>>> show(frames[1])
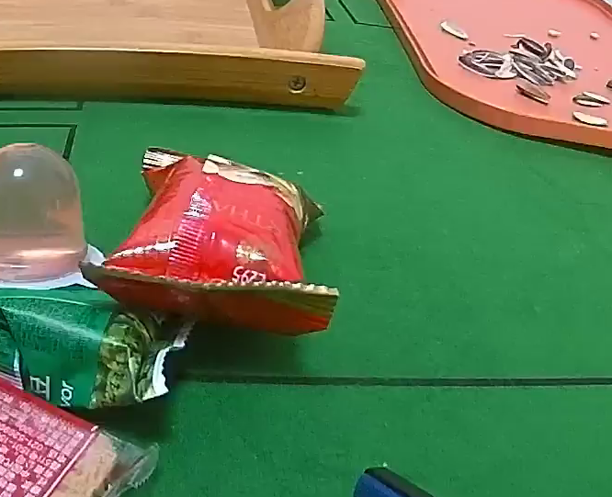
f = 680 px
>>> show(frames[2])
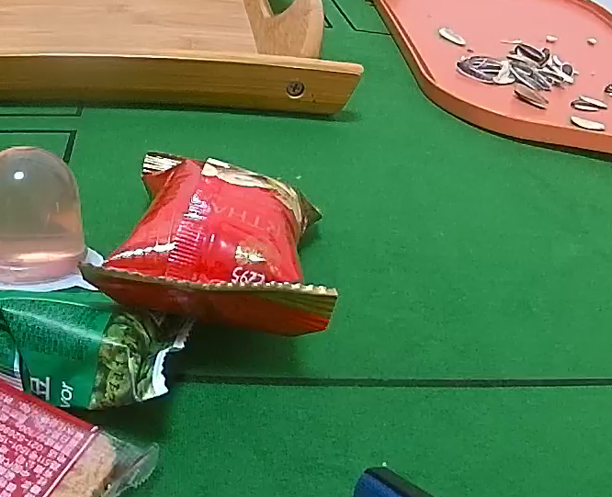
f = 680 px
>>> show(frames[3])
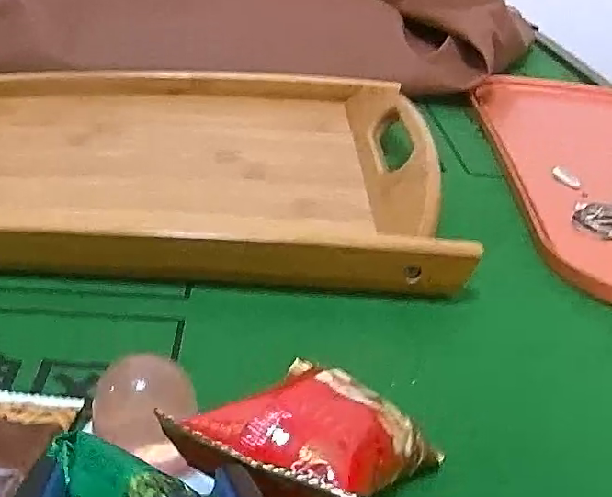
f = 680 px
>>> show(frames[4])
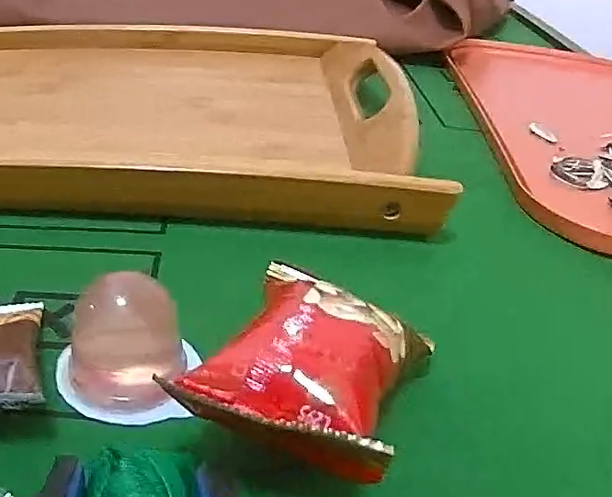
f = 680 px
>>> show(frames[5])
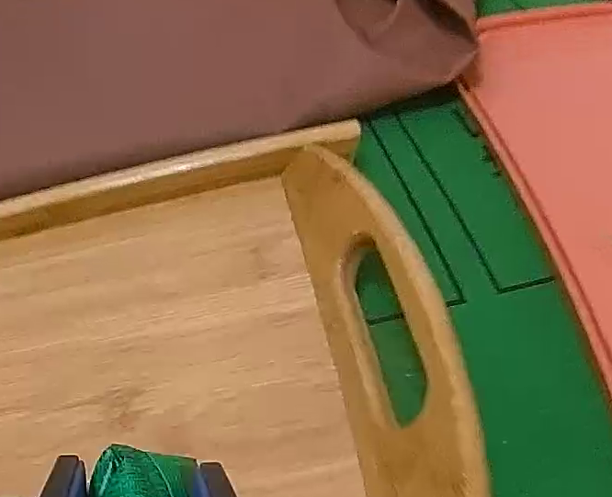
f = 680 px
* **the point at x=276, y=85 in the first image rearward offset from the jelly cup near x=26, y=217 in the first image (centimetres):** 13.1
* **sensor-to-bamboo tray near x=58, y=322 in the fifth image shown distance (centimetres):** 27.7
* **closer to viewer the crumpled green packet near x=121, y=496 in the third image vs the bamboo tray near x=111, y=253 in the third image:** crumpled green packet
